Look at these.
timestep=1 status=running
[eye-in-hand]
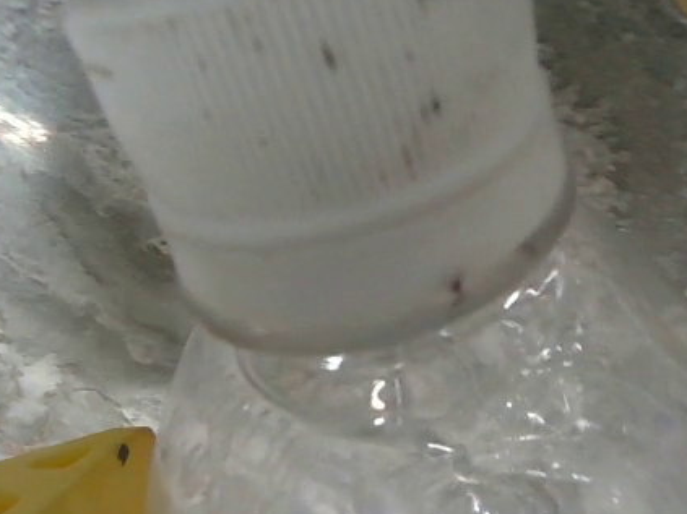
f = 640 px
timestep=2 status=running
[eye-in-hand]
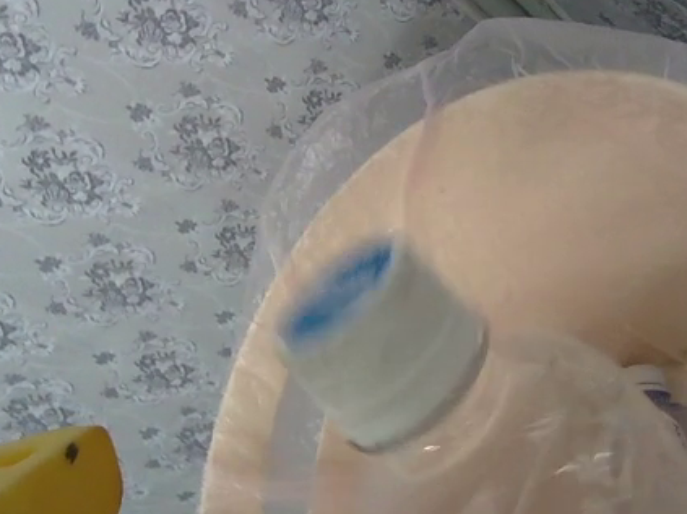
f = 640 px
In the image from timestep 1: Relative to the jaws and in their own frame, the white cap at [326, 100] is 11 millimeters left, 55 millimeters up and 8 millimeters back.
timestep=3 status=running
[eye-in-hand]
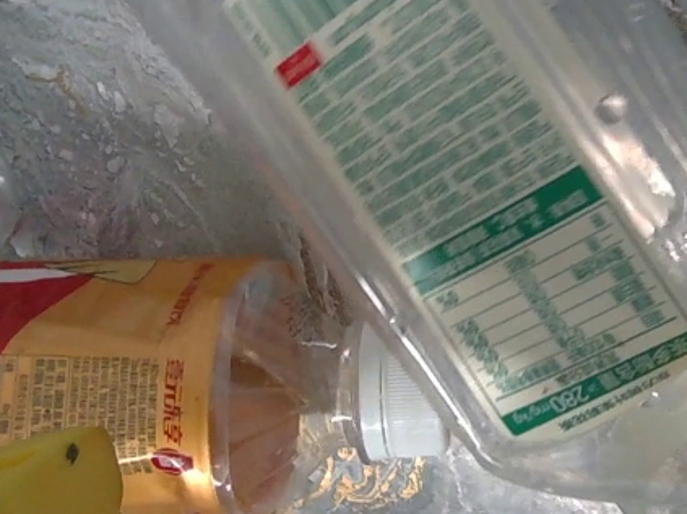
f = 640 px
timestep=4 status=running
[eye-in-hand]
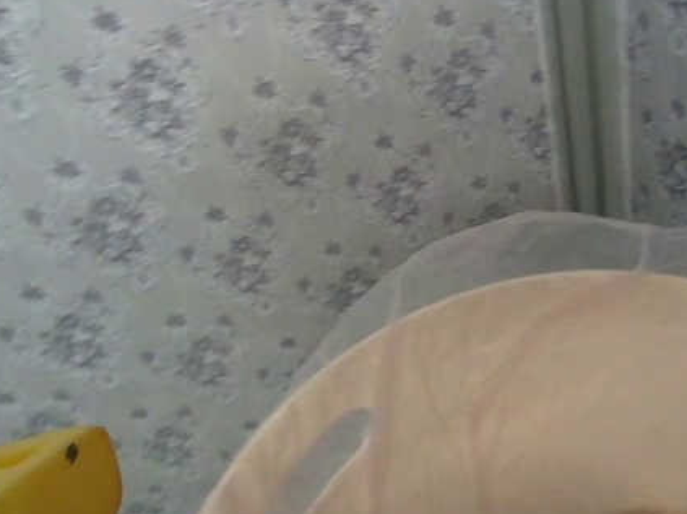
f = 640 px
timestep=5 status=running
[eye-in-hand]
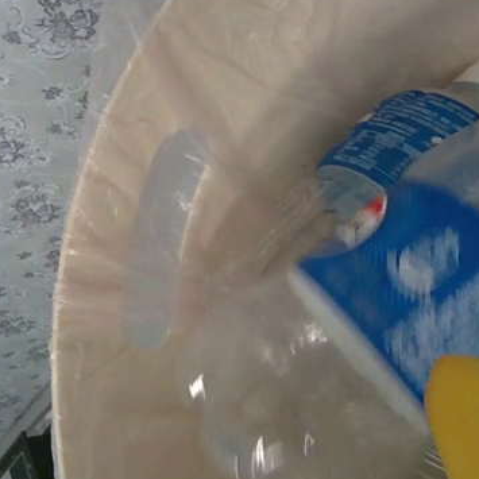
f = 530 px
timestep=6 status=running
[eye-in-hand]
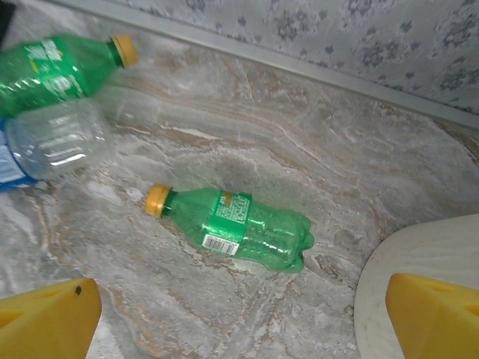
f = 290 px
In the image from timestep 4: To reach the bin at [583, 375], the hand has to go right.
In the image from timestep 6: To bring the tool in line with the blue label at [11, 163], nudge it left.
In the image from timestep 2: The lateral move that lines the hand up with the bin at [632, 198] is 93 millimeters right.
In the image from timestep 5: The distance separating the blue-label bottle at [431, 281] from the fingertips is 89 millimeters.
